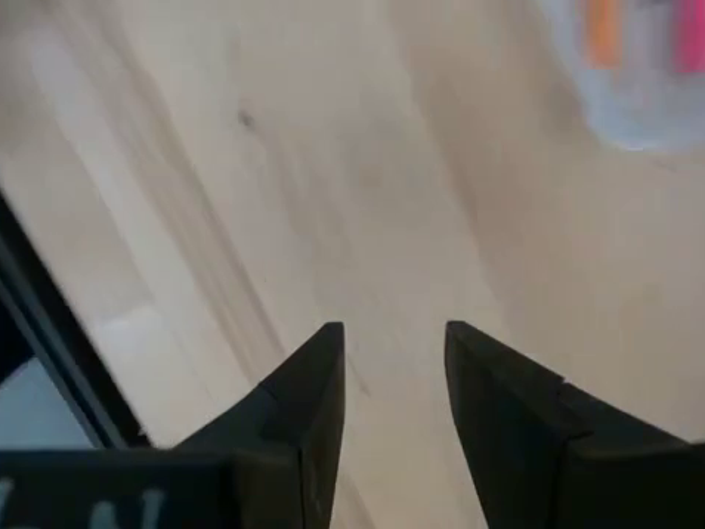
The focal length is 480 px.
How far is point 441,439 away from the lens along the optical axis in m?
0.211

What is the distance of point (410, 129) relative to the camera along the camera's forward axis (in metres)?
0.175

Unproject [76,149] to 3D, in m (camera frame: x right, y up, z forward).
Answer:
(-0.116, 0.048, 0.202)

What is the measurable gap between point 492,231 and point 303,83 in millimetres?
89

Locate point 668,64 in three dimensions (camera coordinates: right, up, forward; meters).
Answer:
(0.103, 0.065, 0.153)

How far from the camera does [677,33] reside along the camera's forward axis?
15.0cm

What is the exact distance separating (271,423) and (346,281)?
0.135 m

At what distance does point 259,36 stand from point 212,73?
2.3 centimetres

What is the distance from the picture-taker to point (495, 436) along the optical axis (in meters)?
0.079

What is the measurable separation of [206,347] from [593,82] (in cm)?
18.8

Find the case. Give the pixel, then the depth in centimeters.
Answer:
[685,87], 15.5 centimeters

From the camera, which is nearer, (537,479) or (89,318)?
(537,479)

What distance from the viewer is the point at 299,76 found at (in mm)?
176

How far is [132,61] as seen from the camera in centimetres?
18.6

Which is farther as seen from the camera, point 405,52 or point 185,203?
point 185,203

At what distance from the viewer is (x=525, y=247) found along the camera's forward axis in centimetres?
18.0

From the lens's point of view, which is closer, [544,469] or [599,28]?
[544,469]

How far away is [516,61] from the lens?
0.530 ft
